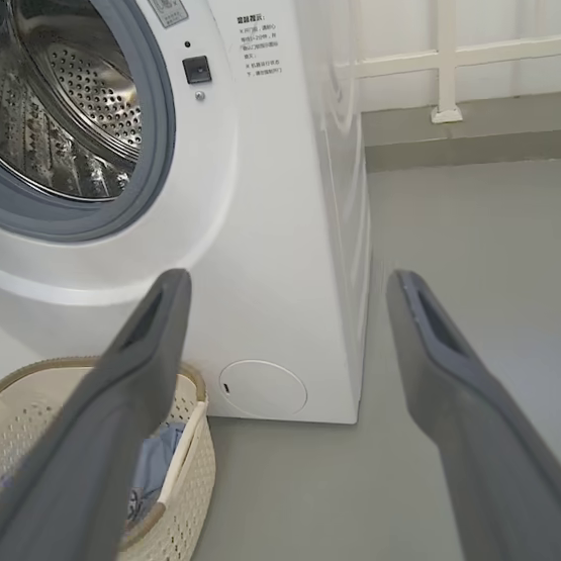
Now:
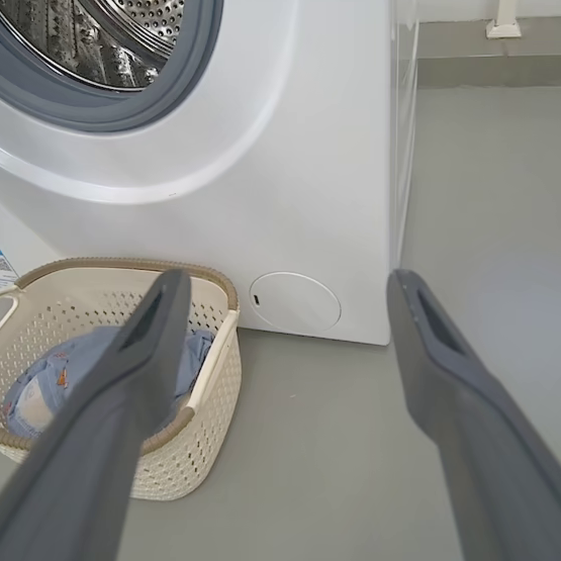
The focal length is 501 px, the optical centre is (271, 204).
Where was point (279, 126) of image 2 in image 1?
[231, 230]
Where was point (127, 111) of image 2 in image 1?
[96, 222]
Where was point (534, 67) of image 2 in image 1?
[478, 145]
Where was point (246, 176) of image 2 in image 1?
[206, 275]
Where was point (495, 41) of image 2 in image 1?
[439, 126]
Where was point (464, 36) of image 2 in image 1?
[410, 124]
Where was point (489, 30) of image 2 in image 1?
[434, 116]
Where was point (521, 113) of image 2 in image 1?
[470, 189]
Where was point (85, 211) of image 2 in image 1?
[59, 314]
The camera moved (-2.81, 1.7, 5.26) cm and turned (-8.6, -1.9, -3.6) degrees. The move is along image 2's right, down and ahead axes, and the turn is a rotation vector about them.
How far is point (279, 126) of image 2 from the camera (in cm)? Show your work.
Same point in image 1: (231, 230)
Lens distortion: small
With the camera's turn undone = (231, 230) rotated by (8.6, 1.9, 3.6) degrees = (248, 153)
Disparity in x = 248 − 279 = -31 px
Pixels from centre = 248 − 271 = -23 px
Depth = (focal length × move right − pixels from centre × move ahead) / disparity = (501 × (-2.81) − (-23) × 5.26) / (-31) = (-1407.81 − (-120.98)) / (-31) = -1286.83 / (-31) = 41.5 cm
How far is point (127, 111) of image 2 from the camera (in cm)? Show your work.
Same point in image 1: (96, 222)
Lens distortion: small
With the camera's turn undone = (96, 222) rotated by (8.6, 1.9, 3.6) degrees = (115, 136)
Disparity in y = 136 − 111 = 25 px
Pixels from centre = 136 − 204 = -68 px
Depth = (focal length × move down − pixels from centre × move ahead) / disparity = (501 × 1.7 − (-68) × 5.26) / 25 = (851.7 − (-357.68)) / 25 = 1209.38 / 25 = 48.4 cm
